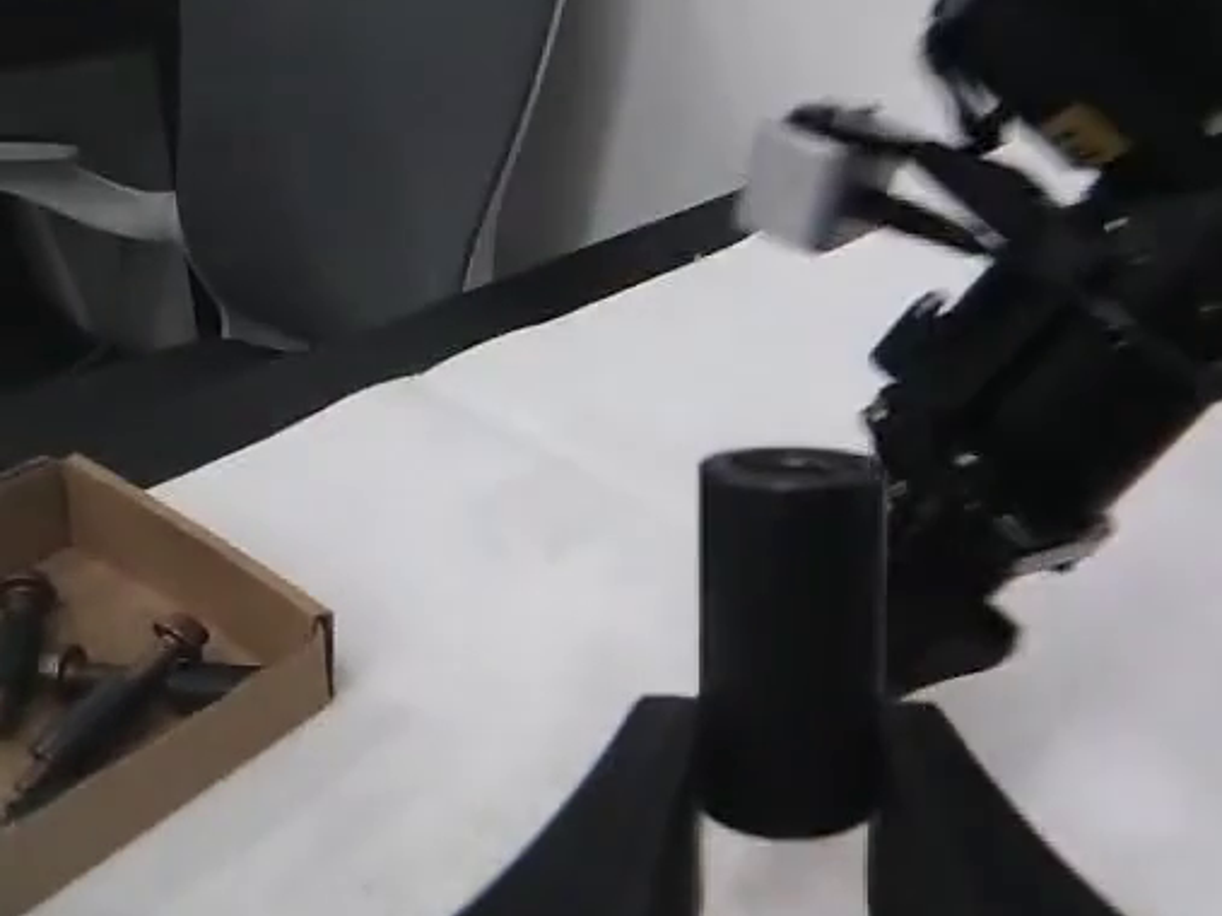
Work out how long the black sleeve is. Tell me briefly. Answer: Lengthwise, the black sleeve comes in at around 0.039 meters.
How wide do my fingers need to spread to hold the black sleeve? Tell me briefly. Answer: The width across the black sleeve works out to 0.019 meters.
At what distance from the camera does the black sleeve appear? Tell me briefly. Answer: Seen from the camera, the black sleeve lies at a depth of 0.115 meters.
